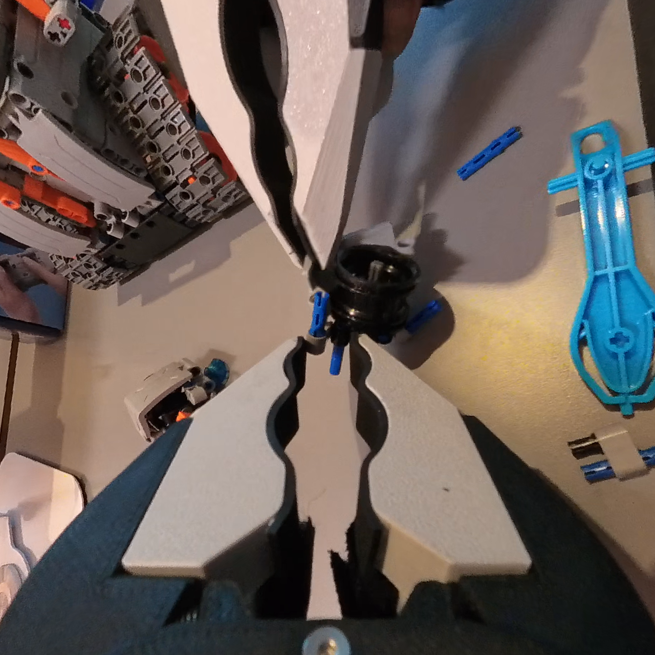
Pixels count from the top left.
| farthest of the surface at (111, 160) and the surface at (321, 282) | The surface at (111, 160) |
| farthest of the surface at (5, 96) and the surface at (637, 198) | The surface at (5, 96) |
| farthest of the surface at (54, 379) and the surface at (558, 209) | The surface at (54, 379) |
